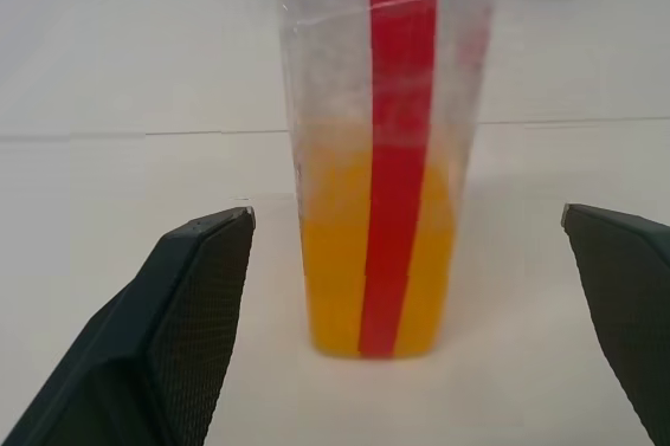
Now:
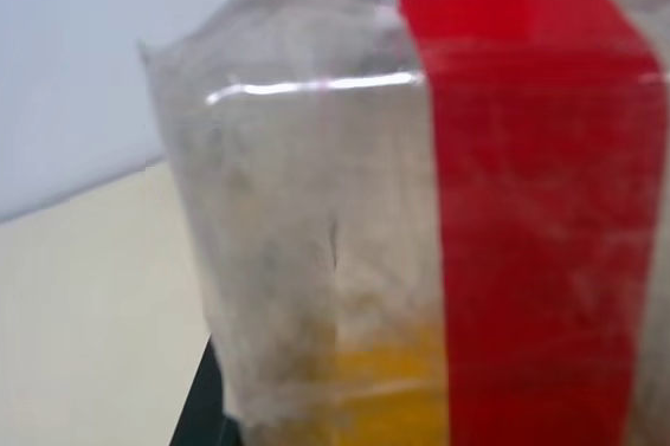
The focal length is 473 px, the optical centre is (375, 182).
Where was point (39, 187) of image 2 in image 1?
out of view
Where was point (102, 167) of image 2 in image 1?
out of view
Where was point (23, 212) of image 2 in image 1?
out of view
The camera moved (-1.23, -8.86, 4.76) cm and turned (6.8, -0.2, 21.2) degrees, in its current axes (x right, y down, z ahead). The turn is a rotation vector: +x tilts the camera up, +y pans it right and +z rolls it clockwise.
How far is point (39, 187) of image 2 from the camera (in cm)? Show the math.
Match in image 1: out of view, so can't triangulate
Estimated depth ~ 52.5 cm
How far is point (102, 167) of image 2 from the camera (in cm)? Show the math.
Match in image 1: out of view, so can't triangulate
Estimated depth ~ 53.8 cm
